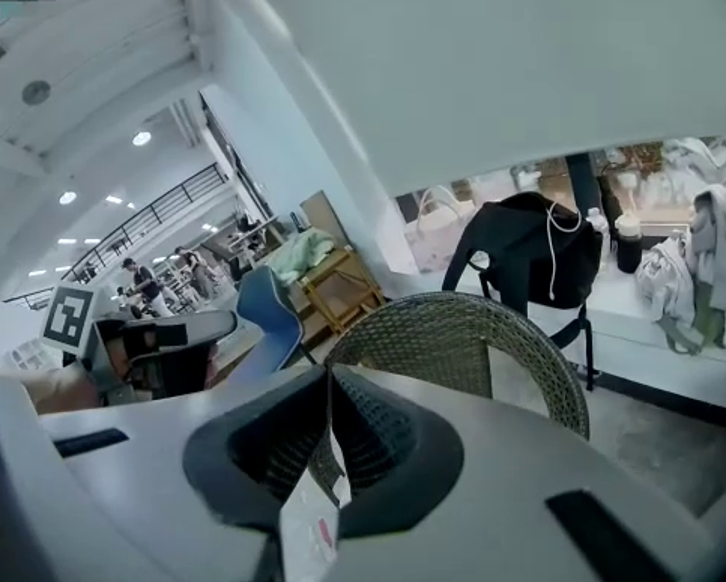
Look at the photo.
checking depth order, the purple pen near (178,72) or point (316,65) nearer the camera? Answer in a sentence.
This photo doesn't show any purple pen.
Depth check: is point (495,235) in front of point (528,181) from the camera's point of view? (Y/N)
Y.
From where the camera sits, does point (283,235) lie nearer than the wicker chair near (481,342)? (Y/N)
N.
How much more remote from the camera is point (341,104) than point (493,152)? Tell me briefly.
About 31.2 cm.
